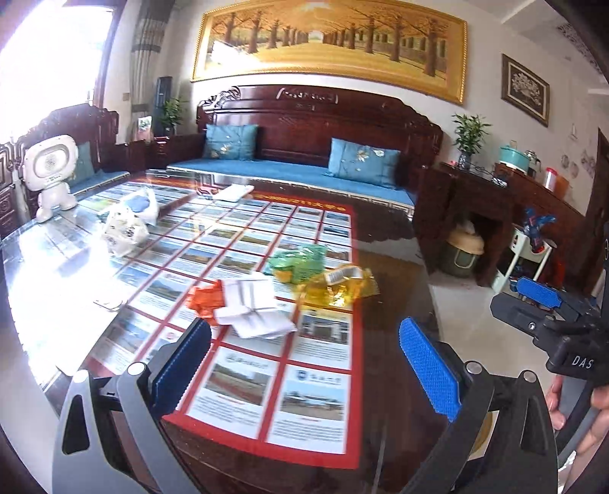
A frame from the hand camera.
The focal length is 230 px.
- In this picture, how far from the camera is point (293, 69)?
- 148.4 centimeters
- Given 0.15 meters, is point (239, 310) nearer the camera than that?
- no
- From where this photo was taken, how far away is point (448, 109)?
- 130.5 centimeters
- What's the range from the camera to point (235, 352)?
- 24.7 centimeters
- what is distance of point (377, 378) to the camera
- 23.7 centimeters
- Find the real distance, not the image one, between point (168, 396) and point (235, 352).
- 19.9 centimeters
